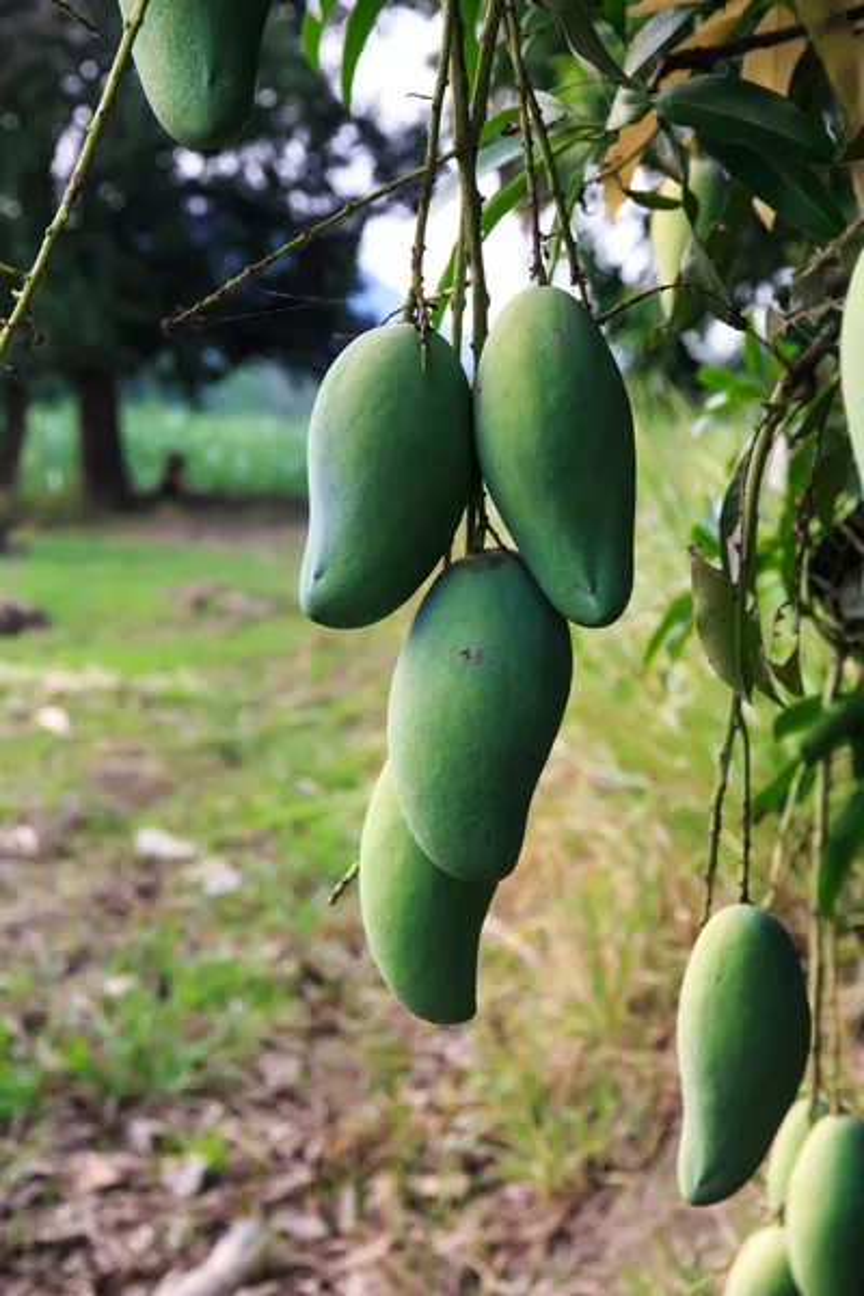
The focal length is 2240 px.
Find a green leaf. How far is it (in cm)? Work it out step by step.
Location: (746, 117)
Edges: (664, 91), (832, 145)
Size in pixels = √((832 − 664)² + (145 − 91)²) = 176 px
Physical size ≈ 8.2 cm
Distance from the camera = focal length × physical size ÷ size in pixels = 2240 × 8.2 ÷ 176 = 104.4 cm
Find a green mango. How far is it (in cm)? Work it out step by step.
Location: (558, 450)
Edges: (528, 290), (592, 623)
Size in pixels = √((592 − 528)² + (623 − 290)²) = 339 px
Physical size ≈ 12.8 cm
Distance from the camera = focal length × physical size ÷ size in pixels = 2240 × 12.8 ÷ 339 = 84.6 cm
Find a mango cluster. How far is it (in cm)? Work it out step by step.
Location: (476, 603)
Edges: (424, 1018), (521, 292)
Size in pixels = √((521 − 424)² + (1018 − 292)²) = 732 px
Physical size ≈ 28.0 cm
Distance from the camera = focal length × physical size ÷ size in pixels = 2240 × 28.0 ÷ 732 = 85.7 cm
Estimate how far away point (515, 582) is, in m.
0.864
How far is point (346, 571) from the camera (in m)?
0.858
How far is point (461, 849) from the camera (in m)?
0.853
